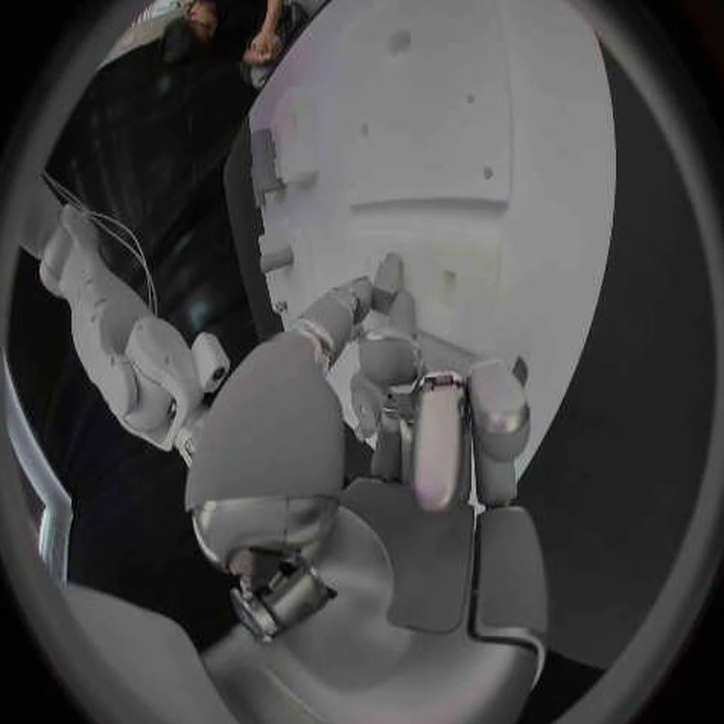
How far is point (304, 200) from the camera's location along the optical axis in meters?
0.181

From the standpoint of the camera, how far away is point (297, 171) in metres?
0.165

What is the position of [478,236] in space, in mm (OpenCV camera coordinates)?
(59, -52, 89)

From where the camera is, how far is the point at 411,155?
92 millimetres

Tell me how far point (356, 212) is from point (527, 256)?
0.386 feet

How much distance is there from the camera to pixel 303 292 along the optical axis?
0.236 m

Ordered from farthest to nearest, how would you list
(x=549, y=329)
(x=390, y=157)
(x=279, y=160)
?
(x=279, y=160) > (x=390, y=157) > (x=549, y=329)

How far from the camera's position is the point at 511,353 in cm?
9.6

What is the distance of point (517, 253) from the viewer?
0.255ft

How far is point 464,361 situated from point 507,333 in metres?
0.030

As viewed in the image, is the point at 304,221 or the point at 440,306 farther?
the point at 304,221

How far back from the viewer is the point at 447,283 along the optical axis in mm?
108

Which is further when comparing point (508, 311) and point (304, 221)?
point (304, 221)

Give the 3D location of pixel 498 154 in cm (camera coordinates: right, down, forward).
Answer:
(6.2, -7.7, 6.4)

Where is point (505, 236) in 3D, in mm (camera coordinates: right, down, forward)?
(69, -49, 79)

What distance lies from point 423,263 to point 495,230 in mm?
44

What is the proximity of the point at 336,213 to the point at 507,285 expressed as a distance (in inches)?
5.41

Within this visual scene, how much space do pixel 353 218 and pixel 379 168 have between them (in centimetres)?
4.2

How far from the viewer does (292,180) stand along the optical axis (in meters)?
0.166

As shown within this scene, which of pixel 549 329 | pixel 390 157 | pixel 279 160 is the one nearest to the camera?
pixel 549 329

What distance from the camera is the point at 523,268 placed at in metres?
0.078

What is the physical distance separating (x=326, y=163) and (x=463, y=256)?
0.424ft

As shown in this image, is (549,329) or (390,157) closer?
(549,329)
